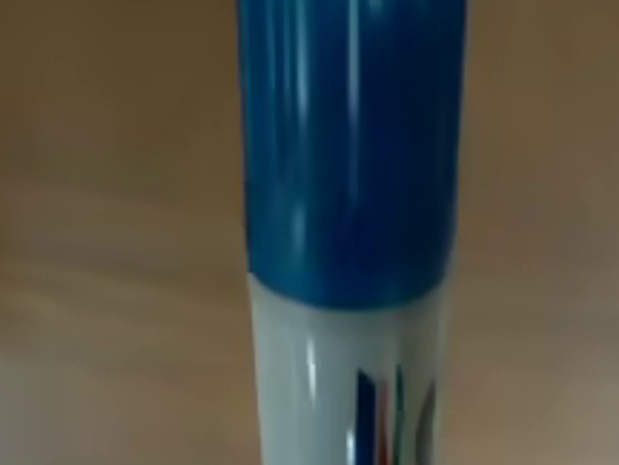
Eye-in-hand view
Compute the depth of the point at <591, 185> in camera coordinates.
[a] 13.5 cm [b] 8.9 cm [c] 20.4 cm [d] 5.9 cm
[c]
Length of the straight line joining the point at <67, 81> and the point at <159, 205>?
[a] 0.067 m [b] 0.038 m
[b]
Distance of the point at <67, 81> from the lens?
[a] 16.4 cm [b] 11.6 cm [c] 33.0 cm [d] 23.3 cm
[d]
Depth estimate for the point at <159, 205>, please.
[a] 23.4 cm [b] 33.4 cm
[a]
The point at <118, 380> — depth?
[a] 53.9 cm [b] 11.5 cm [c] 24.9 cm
[c]
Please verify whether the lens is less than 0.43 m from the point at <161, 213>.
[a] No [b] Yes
[b]
